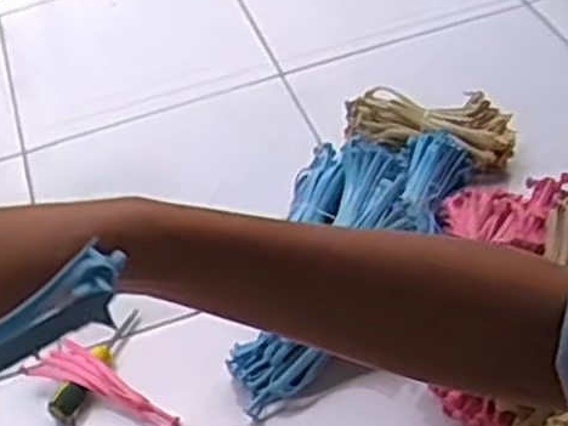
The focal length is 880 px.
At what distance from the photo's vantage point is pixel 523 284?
0.37 metres

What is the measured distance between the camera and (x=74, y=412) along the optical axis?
0.91 m

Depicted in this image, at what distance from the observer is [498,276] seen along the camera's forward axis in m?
0.37

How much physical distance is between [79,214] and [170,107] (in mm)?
947

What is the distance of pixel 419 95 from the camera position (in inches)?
54.82

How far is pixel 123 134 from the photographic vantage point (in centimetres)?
124.5

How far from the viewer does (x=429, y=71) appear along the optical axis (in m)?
1.36

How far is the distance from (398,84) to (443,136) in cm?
35.6

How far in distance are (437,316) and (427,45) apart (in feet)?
3.35

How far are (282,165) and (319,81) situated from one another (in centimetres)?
13.0

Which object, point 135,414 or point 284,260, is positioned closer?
point 284,260

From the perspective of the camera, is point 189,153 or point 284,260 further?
point 189,153

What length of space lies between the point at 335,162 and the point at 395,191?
128 mm

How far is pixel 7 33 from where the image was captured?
1472 millimetres

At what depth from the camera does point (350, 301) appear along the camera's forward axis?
353 millimetres

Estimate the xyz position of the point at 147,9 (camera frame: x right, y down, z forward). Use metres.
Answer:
(-0.229, -0.339, 1.493)

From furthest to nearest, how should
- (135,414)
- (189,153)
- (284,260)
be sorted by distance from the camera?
(189,153)
(135,414)
(284,260)

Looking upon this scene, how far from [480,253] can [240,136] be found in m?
0.91

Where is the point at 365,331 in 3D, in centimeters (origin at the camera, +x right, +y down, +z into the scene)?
(3.3, 4.9, 36.0)

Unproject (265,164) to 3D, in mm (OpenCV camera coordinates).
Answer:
(-28, -69, 1282)

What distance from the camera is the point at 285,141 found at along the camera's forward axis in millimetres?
1262

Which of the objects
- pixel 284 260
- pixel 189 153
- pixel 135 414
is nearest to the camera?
pixel 284 260
